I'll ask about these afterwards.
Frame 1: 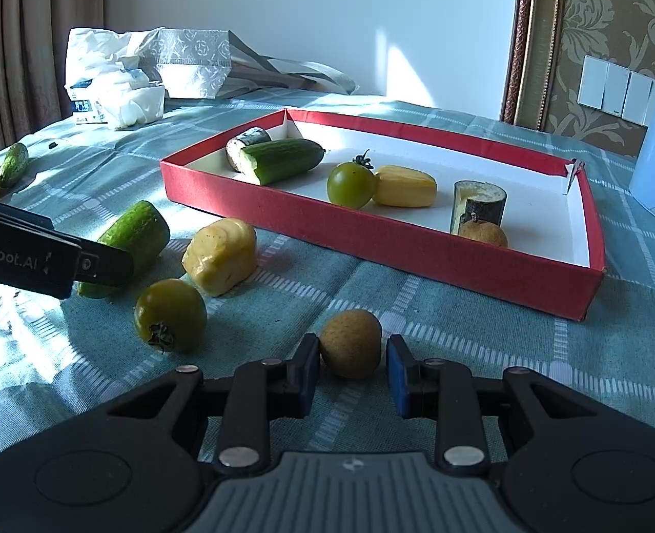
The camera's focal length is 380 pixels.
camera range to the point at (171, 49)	56 centimeters
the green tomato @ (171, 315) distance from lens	16 centimeters
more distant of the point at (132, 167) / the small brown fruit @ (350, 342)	The point at (132, 167)
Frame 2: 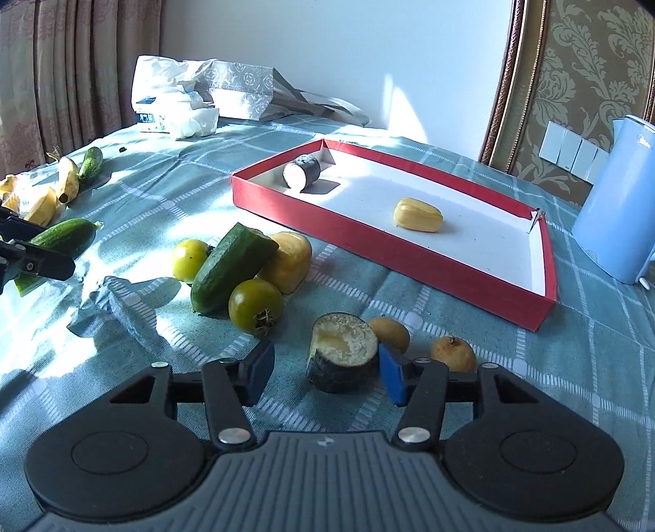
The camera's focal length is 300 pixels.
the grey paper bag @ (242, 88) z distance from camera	54 centimeters
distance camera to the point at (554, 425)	5 centimeters
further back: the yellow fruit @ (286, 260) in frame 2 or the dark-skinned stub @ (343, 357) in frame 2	The yellow fruit
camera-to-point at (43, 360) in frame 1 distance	16 centimeters
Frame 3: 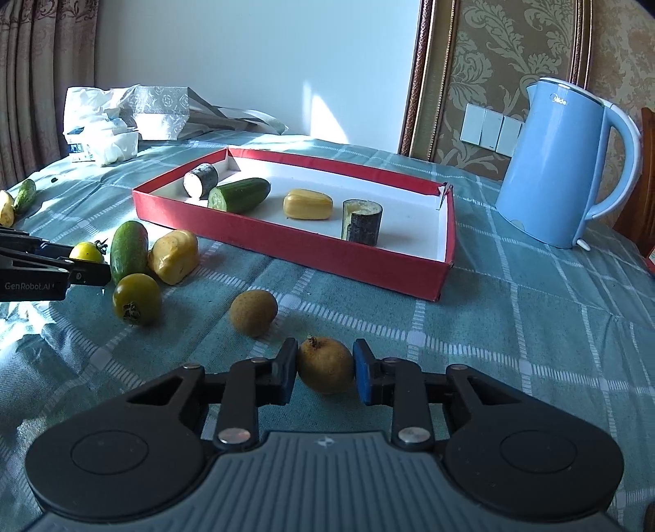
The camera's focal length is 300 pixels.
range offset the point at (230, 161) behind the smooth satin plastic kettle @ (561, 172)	11 centimeters
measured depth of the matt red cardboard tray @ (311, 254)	24 centimeters
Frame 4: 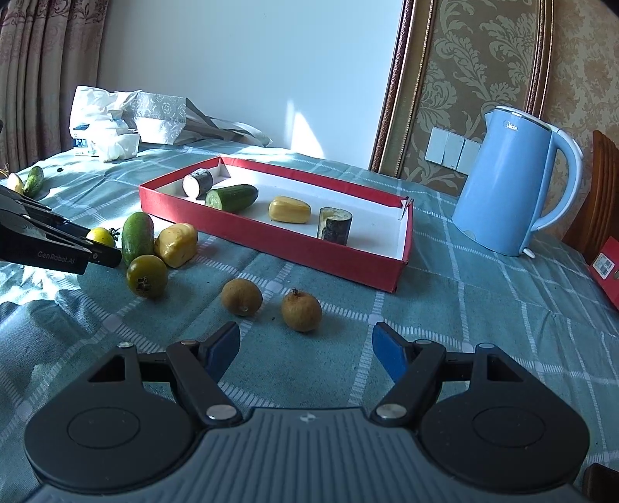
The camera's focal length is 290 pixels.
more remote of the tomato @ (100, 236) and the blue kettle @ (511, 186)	The blue kettle
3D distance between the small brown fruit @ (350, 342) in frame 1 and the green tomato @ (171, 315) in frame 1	8 centimeters
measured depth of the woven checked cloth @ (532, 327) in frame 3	21 centimeters
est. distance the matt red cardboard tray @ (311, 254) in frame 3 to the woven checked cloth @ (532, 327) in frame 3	20 centimeters
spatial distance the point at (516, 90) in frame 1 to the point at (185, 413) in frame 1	67 centimeters
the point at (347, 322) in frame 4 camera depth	22 centimeters
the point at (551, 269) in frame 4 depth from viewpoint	39 centimeters
